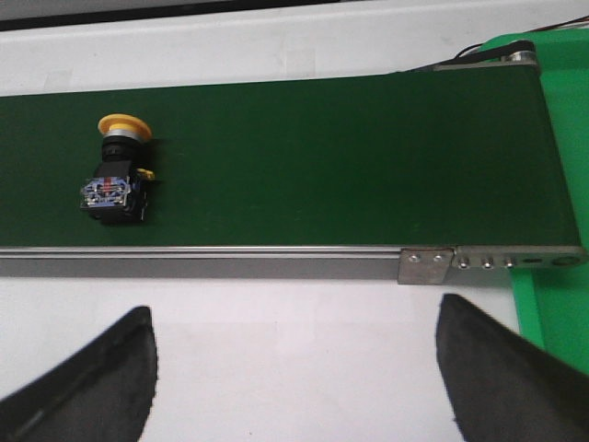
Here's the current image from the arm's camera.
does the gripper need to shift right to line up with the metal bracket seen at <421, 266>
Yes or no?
Yes
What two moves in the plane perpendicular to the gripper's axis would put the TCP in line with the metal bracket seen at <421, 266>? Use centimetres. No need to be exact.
Move the gripper 9 centimetres right and 8 centimetres down.
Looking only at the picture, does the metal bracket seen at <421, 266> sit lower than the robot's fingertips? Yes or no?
No.
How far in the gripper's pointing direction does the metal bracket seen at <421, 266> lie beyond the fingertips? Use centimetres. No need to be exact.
Close to 18 centimetres.
